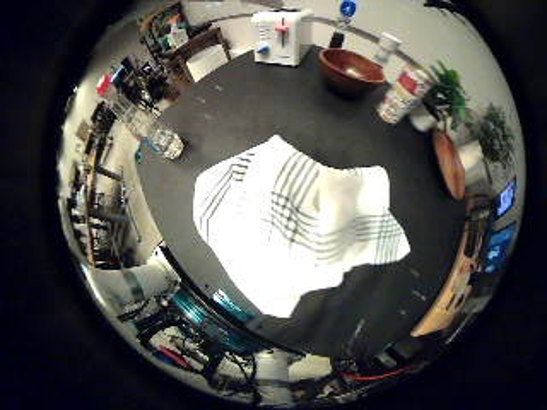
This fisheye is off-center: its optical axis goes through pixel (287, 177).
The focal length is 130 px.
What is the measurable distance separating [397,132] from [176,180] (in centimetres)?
59.7

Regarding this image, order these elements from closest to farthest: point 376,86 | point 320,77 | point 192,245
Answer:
point 192,245
point 376,86
point 320,77

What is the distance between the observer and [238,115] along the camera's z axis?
28.9 centimetres

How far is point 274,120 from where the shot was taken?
0.934 ft

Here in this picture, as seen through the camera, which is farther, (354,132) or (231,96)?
(231,96)

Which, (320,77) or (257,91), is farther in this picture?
(320,77)

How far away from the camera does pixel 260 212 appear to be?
0.181 meters

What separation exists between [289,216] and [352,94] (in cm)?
34.9

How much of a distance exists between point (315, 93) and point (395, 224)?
36.9 centimetres

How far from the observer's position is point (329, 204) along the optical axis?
0.558 ft

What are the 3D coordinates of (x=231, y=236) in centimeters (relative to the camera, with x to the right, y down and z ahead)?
(-9.5, 10.1, 18.1)

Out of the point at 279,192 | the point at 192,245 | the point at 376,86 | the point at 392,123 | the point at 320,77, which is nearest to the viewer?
the point at 279,192

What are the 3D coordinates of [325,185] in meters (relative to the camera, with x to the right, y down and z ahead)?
(0.049, 0.016, 0.177)

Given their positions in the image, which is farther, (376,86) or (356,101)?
(356,101)

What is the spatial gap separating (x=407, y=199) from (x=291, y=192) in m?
0.292

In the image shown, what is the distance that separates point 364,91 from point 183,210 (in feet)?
1.674

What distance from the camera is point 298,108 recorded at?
29.8 centimetres

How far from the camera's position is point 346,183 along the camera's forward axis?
187mm

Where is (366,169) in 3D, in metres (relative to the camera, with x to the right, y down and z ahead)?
(0.142, -0.007, 0.220)

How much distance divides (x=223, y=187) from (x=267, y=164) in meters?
0.084

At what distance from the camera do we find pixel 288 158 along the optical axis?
0.637 ft

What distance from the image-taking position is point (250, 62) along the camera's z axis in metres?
0.374

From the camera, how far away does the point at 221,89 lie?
1.057 feet
